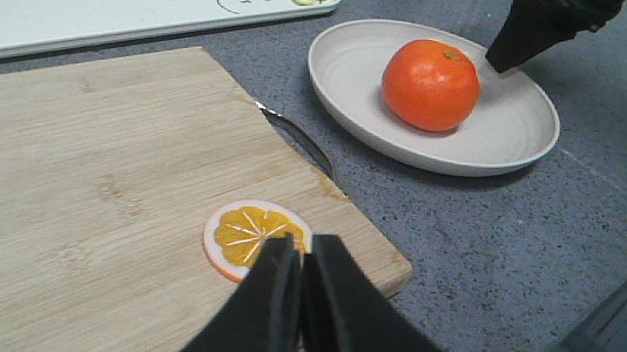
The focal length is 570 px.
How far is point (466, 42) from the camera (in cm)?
52.3
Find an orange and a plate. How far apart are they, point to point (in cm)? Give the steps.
Orange: pixel (430, 79), depth ≈ 40.5 cm
Plate: pixel (510, 130), depth ≈ 46.0 cm
Gap in the image plane ≈ 8.4 cm
Depth gap = 46.0 − 40.5 = 5.5 cm
Straight-line distance = √(gap in the image plane² + depth gap²) = √(8.4² + 5.5²) = 10.0 cm
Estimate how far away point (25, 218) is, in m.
0.285
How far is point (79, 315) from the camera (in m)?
0.252
